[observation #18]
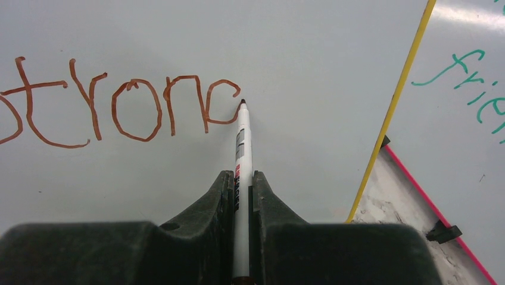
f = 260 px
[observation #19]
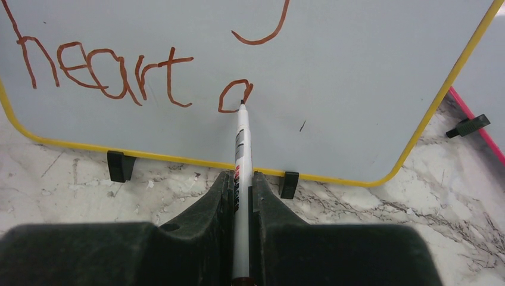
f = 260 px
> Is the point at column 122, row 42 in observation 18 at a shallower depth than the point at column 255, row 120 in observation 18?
Yes
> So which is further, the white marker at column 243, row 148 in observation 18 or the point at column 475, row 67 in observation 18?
point at column 475, row 67 in observation 18
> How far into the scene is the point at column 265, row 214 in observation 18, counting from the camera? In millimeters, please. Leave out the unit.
84
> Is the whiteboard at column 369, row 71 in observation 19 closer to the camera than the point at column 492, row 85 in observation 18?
Yes
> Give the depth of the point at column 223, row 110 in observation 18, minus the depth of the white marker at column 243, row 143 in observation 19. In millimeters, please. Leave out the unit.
39
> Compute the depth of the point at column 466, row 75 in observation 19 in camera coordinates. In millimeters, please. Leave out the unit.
305
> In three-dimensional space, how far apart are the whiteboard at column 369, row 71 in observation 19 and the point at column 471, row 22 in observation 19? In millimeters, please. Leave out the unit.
71
